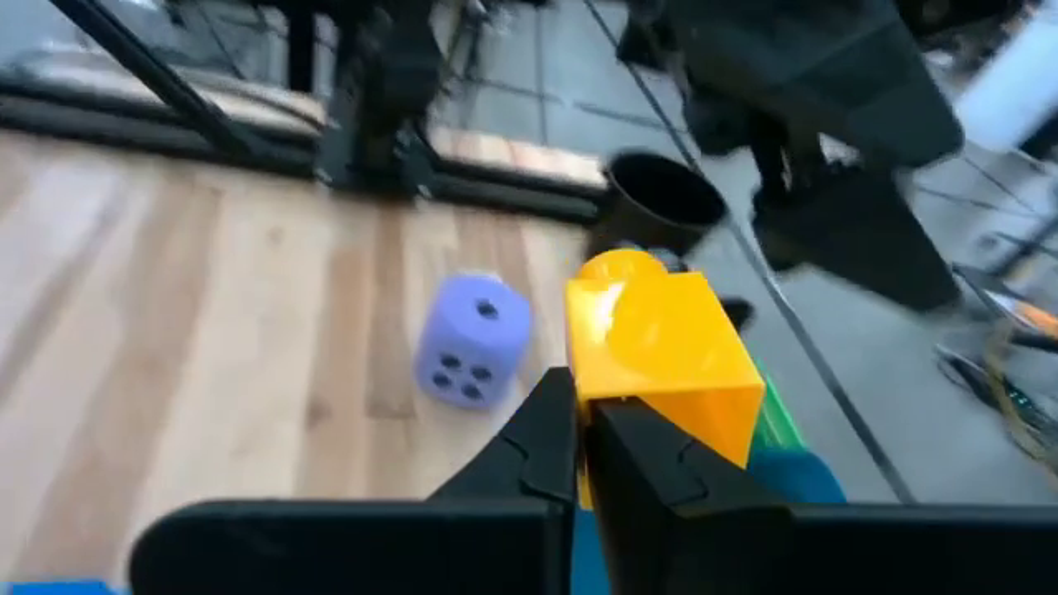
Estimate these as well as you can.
### What depth does the camera see the purple die at? [centimeters]
The purple die sits about 39.6 cm away.

### Not the length, the width: how wide is the purple die? [centimeters]
roughly 7.5 cm

### Along whichever side is longest, how long is the purple die? [centimeters]
I'd put the purple die at 10.6 cm.

